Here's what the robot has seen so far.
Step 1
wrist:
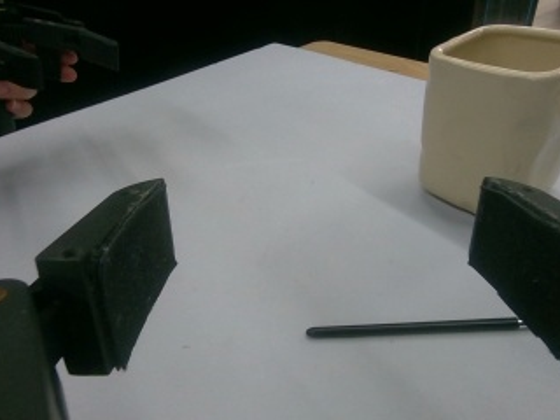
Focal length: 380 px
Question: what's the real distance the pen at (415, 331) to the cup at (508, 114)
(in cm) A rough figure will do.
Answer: about 13 centimetres

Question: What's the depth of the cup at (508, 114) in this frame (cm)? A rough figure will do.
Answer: about 21 centimetres

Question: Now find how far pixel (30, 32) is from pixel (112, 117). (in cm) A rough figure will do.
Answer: about 20 centimetres

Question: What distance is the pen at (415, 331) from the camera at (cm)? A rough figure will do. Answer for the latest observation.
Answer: about 20 centimetres

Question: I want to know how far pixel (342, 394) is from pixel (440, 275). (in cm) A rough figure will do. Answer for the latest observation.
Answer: about 10 centimetres

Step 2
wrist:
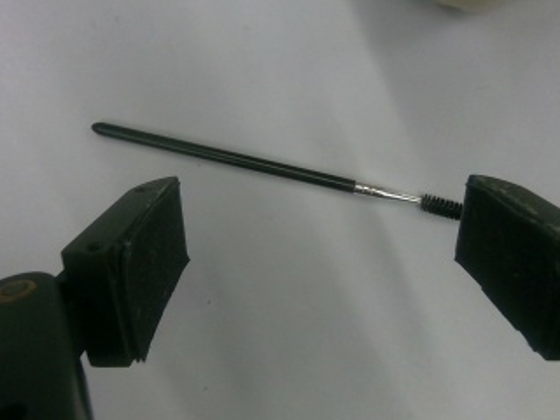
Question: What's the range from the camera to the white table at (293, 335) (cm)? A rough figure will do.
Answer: about 17 centimetres

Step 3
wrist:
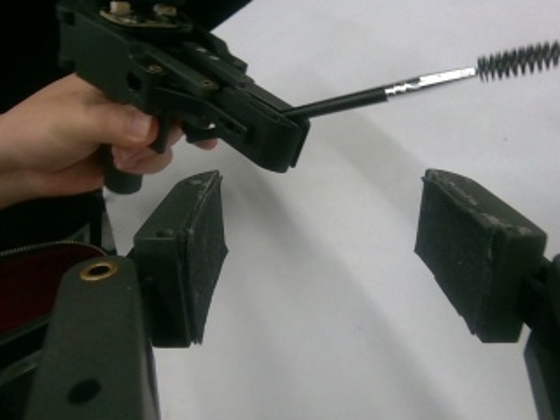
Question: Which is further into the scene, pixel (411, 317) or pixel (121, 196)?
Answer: pixel (121, 196)

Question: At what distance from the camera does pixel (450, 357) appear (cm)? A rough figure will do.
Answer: about 17 centimetres

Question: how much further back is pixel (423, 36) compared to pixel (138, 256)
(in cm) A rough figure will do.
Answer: about 23 centimetres

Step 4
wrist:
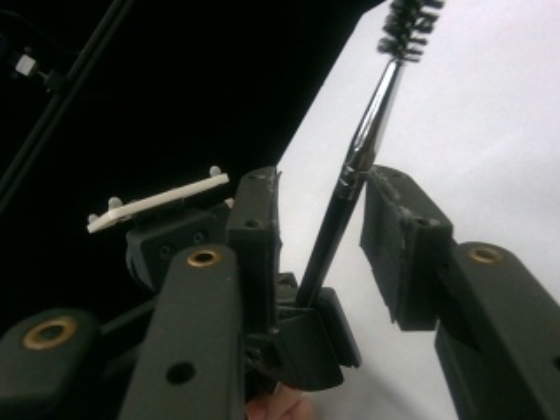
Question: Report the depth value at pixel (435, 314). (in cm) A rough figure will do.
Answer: about 8 centimetres

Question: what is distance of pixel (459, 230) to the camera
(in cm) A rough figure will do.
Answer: about 23 centimetres

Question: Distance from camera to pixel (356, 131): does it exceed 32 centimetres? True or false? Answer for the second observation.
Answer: false

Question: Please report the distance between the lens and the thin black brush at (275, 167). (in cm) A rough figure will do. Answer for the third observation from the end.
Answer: about 16 centimetres

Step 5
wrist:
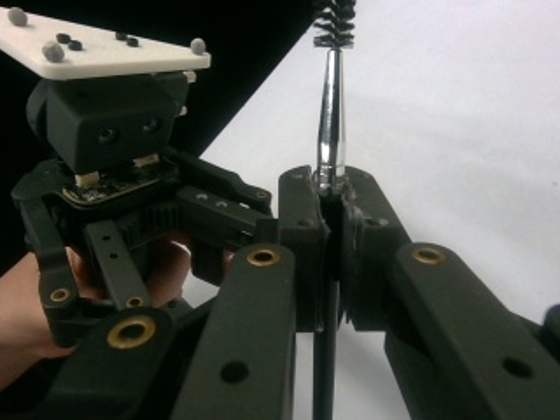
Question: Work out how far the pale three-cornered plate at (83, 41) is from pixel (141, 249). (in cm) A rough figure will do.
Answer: about 9 centimetres

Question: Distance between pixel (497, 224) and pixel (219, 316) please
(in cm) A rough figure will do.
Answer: about 17 centimetres

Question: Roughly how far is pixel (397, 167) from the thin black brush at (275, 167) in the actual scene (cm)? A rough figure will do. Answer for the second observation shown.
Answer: about 5 centimetres

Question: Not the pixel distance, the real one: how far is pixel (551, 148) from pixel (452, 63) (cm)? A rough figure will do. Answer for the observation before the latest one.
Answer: about 14 centimetres

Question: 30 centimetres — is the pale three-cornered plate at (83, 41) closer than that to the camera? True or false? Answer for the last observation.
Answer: true

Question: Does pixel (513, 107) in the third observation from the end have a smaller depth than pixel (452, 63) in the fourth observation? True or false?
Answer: true

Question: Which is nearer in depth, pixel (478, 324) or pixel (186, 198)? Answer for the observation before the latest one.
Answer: pixel (478, 324)

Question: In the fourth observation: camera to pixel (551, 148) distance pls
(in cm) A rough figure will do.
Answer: about 20 centimetres

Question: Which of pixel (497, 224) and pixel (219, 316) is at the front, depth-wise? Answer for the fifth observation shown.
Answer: pixel (219, 316)

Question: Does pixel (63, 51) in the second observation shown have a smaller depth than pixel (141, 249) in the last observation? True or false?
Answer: true

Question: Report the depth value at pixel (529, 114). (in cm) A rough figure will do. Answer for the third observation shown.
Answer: about 22 centimetres

